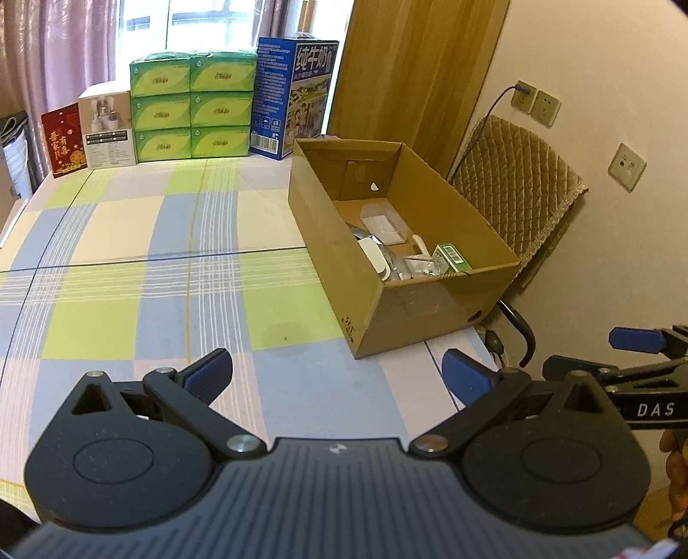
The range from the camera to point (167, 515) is four centimetres.
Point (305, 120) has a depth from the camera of seventy-two centimetres.
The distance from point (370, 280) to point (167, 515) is twenty-eight centimetres.
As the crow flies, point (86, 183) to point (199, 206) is thirty-one centimetres.
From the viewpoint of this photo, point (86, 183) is fifty-two centimetres away.
